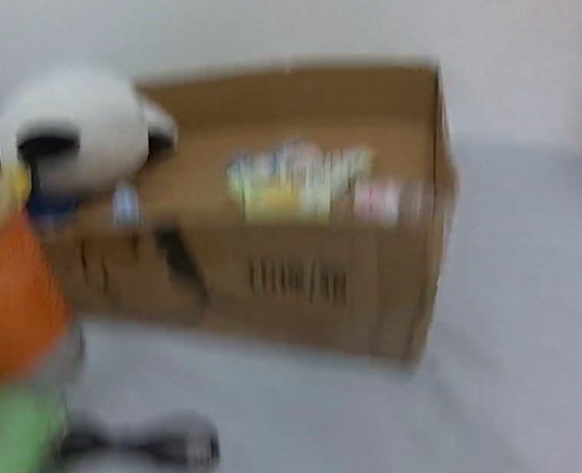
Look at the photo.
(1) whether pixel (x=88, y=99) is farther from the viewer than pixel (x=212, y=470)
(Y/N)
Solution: Y.
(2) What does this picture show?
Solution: A blurry view of an open cardboard box on a pale surface, with small colorful items and a white and black rounded object in it, and an orange and green shape at the left edge.
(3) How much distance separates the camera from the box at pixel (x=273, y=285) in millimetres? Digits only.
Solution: 211
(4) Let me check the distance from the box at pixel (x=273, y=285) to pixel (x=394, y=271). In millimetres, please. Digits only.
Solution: 56
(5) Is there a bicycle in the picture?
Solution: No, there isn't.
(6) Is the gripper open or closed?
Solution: Can't tell; no gripper is clearly visible.
